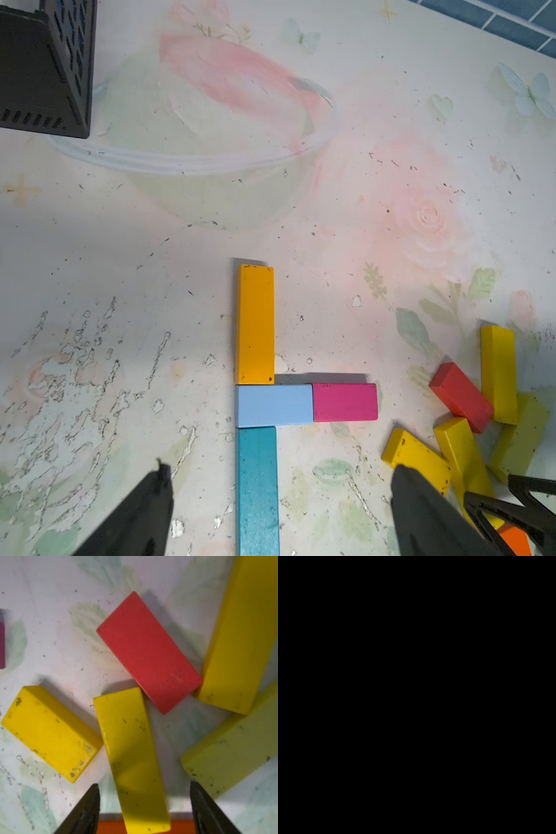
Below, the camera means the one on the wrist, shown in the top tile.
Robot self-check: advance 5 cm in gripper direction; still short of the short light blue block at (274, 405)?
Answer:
yes
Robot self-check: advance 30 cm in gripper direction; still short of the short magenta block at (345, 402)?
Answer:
no
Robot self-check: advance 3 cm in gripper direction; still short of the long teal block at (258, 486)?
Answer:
yes
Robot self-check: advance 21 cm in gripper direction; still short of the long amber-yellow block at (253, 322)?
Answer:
no
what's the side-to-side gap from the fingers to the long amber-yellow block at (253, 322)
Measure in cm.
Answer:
The lateral shift required before the jaws line up with the long amber-yellow block at (253, 322) is 2.3 cm to the left.
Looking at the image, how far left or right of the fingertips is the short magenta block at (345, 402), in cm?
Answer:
Laterally, the short magenta block at (345, 402) lies away from the gripper tips by 5.0 cm to the right.
